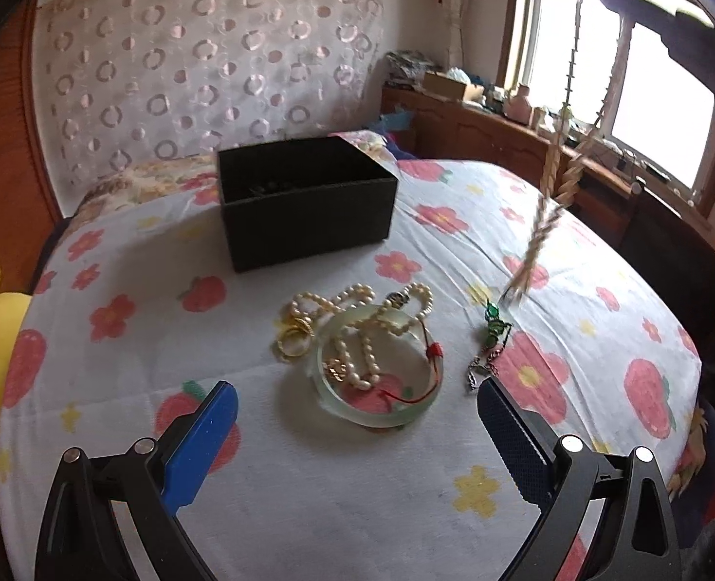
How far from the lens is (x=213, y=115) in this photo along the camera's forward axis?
1.515 m

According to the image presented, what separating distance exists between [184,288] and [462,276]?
8.27 inches

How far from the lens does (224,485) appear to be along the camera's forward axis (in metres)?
0.105

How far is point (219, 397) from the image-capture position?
3.65 inches

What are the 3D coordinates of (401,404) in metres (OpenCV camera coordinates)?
(0.022, 0.059, 0.145)

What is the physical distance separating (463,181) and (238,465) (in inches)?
15.74

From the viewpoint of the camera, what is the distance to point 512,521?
97 millimetres

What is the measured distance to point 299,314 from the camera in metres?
0.181

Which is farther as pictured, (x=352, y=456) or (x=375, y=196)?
(x=375, y=196)

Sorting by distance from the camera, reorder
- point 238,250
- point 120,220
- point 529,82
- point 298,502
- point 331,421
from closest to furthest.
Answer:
point 298,502, point 331,421, point 238,250, point 120,220, point 529,82

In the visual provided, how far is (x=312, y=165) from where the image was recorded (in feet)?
0.954

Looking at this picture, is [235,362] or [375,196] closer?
[235,362]

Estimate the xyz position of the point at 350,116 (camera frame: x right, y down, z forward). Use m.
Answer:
(-0.050, -1.274, 1.928)

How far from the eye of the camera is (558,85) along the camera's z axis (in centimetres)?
121.1

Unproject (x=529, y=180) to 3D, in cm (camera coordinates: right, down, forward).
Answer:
(82.8, -53.3, 120.4)

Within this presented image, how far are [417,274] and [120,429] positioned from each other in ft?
0.732

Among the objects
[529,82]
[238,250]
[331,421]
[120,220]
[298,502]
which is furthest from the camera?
[529,82]

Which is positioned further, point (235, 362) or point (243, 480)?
point (235, 362)

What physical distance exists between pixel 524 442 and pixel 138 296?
0.801 ft

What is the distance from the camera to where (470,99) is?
1437 millimetres

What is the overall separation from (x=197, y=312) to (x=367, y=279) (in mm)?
119

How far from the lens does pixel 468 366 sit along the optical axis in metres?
0.164

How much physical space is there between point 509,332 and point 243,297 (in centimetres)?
17.8
